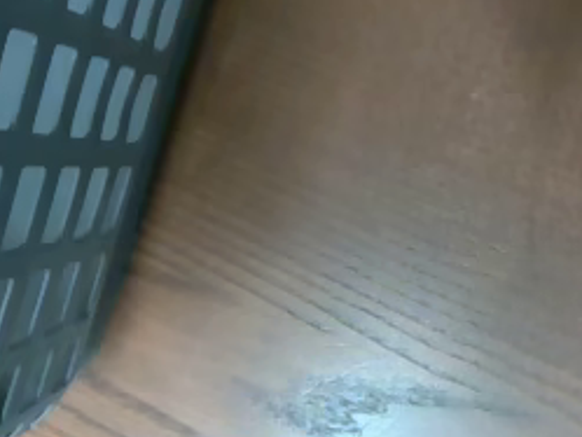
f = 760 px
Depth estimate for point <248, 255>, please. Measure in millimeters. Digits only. 338
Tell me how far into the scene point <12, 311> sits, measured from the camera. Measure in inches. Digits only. 10.0
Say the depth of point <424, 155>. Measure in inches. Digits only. 12.5
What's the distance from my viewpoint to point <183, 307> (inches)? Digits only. 13.6
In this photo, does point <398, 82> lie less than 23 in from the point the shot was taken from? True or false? true
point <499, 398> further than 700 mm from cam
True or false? false
